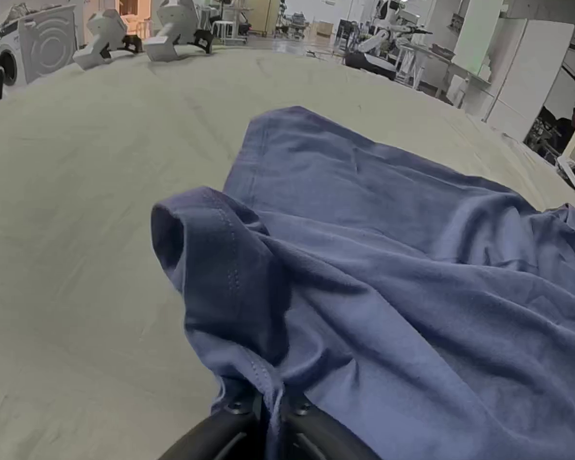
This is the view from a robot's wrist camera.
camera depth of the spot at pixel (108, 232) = 5.2 inches
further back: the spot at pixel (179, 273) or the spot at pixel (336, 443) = the spot at pixel (179, 273)
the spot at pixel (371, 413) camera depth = 3.4 inches
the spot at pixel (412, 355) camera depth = 3.9 inches
